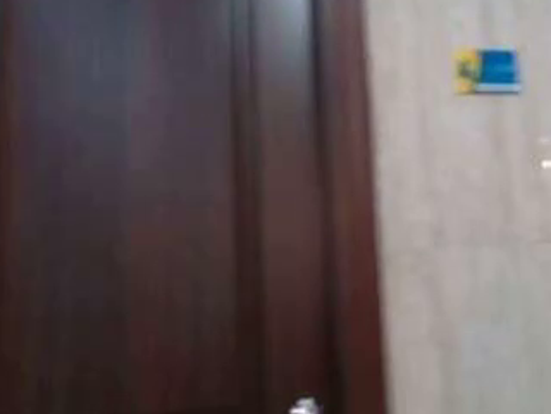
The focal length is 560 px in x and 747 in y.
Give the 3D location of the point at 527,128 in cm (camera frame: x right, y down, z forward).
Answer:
(45.5, -10.9, 95.7)

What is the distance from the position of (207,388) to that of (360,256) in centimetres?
30.9

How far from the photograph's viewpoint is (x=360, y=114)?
0.94 m

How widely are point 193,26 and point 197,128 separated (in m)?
0.15

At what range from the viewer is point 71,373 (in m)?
0.97

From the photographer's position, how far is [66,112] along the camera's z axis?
1059 millimetres

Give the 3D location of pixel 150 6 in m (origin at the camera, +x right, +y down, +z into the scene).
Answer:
(-0.218, -0.271, 1.103)

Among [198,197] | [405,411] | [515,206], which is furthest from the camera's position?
[198,197]

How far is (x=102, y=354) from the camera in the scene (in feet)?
3.21

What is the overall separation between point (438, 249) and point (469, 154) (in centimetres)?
14.4

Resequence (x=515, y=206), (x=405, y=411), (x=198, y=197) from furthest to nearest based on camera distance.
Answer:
1. (x=198, y=197)
2. (x=515, y=206)
3. (x=405, y=411)

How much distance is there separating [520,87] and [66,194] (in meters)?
0.81

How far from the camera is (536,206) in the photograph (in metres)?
0.93

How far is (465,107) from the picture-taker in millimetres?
965

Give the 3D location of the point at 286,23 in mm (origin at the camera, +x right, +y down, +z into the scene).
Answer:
(27, -259, 1094)

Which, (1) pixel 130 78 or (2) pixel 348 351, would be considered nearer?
(2) pixel 348 351

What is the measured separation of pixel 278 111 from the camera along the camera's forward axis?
1.06 metres

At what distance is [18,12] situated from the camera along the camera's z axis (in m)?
1.09

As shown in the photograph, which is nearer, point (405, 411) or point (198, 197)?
point (405, 411)

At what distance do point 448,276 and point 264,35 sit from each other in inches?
19.04

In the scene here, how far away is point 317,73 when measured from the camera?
1046 mm

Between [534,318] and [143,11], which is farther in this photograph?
[143,11]

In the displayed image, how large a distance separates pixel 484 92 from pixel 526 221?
191mm
